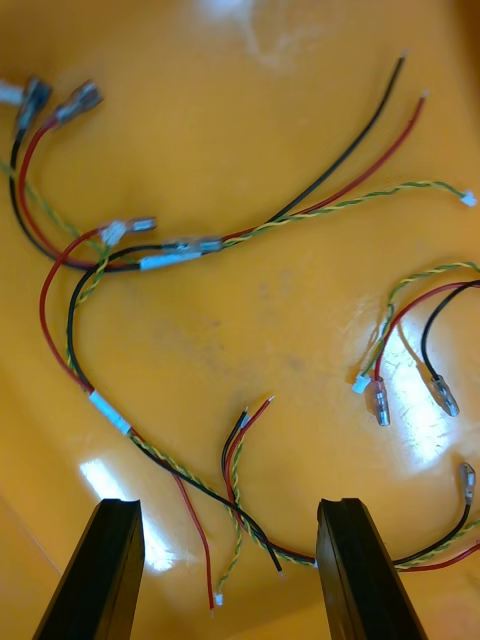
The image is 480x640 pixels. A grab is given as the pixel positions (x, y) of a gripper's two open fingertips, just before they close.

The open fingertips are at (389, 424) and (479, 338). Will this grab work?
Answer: No

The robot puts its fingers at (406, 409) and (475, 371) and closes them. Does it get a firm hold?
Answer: Yes

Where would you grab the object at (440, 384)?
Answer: [[411, 404], [467, 373]]

